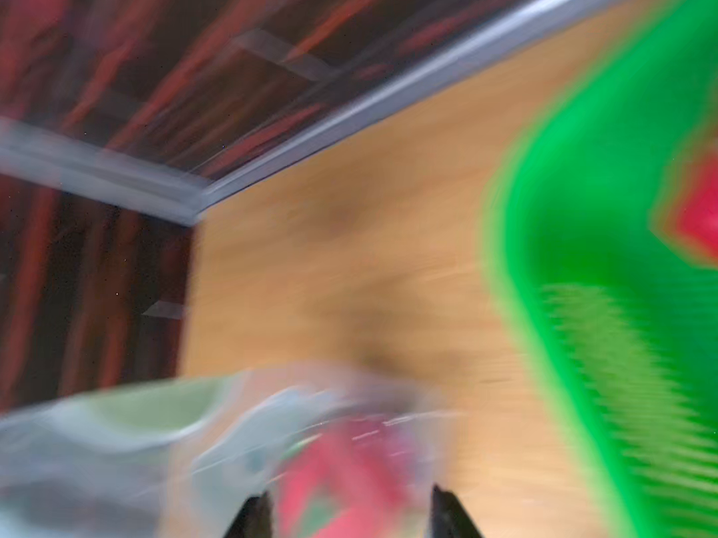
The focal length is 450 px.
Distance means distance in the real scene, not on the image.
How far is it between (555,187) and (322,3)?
0.886 feet

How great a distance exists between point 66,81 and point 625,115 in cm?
56.8

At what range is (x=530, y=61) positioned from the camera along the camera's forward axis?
368 mm

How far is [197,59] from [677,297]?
0.462 meters

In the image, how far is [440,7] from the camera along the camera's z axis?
40.0 cm

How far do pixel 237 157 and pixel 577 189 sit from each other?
556 millimetres

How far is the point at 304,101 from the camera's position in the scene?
21.37 inches

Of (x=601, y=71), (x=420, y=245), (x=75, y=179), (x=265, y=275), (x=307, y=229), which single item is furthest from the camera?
(x=75, y=179)

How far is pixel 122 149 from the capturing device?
2.245 feet

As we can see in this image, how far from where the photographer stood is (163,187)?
2.587 ft

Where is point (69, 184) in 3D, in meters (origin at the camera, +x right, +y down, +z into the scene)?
(-0.478, -0.130, 0.711)

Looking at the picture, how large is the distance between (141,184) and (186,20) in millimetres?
426

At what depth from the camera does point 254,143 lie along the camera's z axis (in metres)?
0.648

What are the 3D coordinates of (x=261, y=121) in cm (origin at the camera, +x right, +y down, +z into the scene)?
(-13.1, -18.4, 58.7)

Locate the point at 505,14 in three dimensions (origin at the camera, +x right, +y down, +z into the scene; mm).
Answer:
(126, -206, 393)

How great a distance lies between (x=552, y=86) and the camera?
13.73 inches

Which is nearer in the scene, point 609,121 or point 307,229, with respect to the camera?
point 609,121

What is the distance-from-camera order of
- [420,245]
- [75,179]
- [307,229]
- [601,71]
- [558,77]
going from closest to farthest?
[601,71], [558,77], [420,245], [307,229], [75,179]

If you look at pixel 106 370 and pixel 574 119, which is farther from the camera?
pixel 106 370

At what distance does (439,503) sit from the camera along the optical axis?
0.091 m

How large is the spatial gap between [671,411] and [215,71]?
19.15 inches

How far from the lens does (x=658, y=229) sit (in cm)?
27.0
